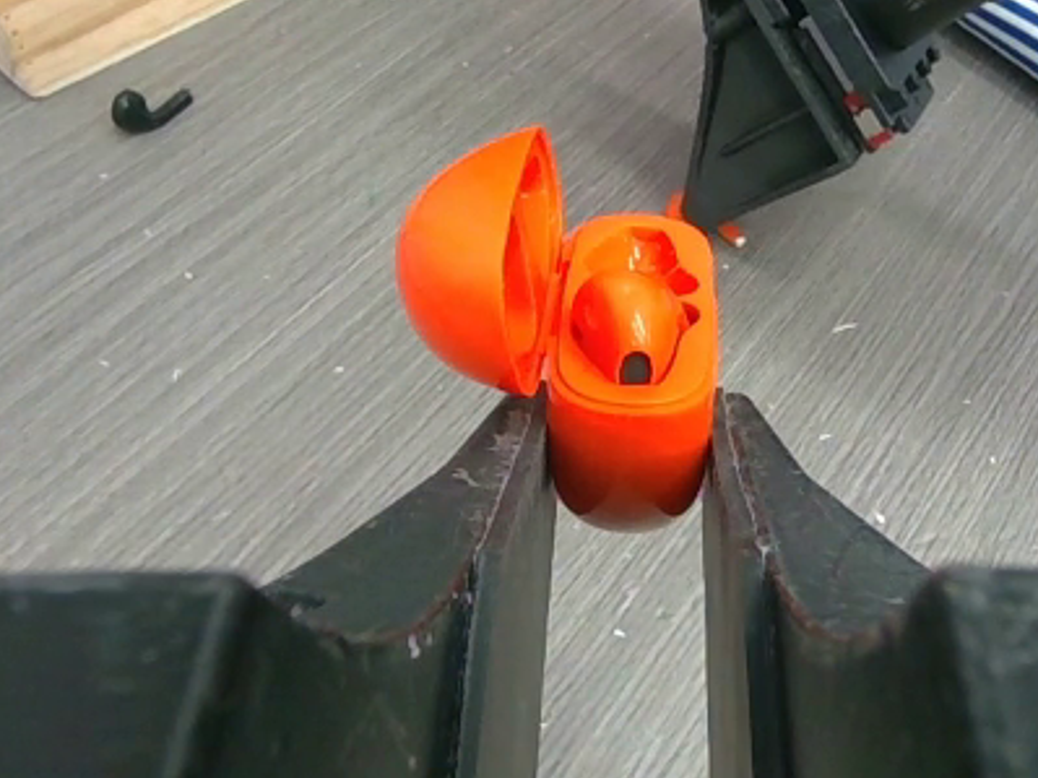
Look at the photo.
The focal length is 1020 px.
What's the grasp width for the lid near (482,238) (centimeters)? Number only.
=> 2.1
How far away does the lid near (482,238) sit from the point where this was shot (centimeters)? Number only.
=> 11.4
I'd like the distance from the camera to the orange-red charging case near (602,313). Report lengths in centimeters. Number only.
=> 12.0
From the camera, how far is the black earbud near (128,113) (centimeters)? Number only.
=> 39.7
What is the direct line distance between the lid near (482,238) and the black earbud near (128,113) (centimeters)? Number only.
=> 34.2
